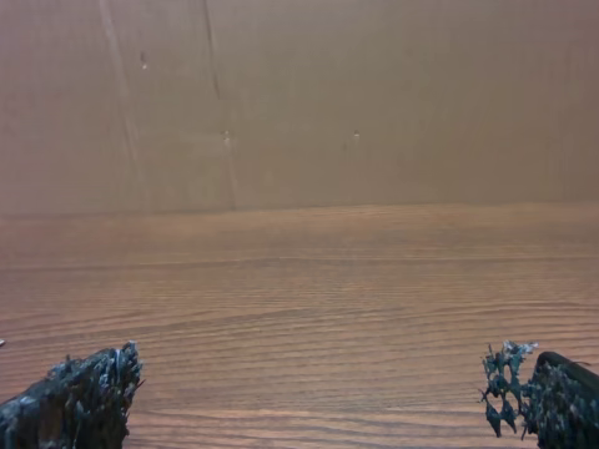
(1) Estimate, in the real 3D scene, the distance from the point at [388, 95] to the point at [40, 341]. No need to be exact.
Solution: 495 mm
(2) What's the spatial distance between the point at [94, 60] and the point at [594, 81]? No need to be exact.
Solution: 690 mm
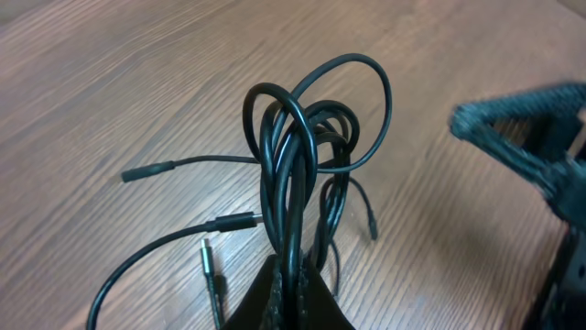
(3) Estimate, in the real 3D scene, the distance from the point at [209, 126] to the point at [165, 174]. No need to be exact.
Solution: 81 mm
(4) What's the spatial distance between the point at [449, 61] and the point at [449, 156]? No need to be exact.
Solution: 173 mm
